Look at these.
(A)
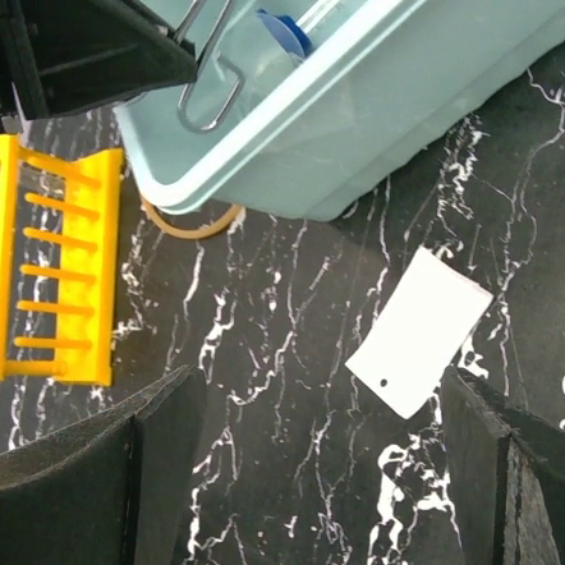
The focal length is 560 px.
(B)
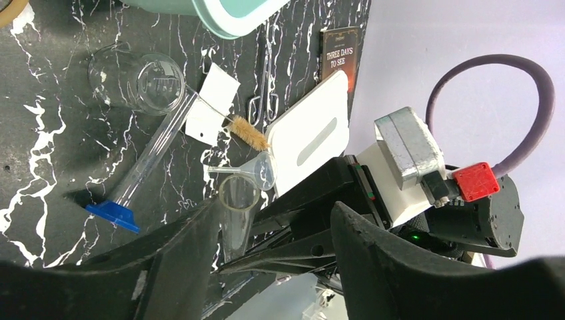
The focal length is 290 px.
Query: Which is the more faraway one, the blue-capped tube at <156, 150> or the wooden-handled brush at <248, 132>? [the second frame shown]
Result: the wooden-handled brush
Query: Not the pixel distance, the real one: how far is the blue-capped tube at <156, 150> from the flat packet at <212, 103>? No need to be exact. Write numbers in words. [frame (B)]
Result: ten centimetres
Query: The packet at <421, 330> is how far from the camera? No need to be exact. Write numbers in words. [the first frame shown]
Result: thirty-six centimetres
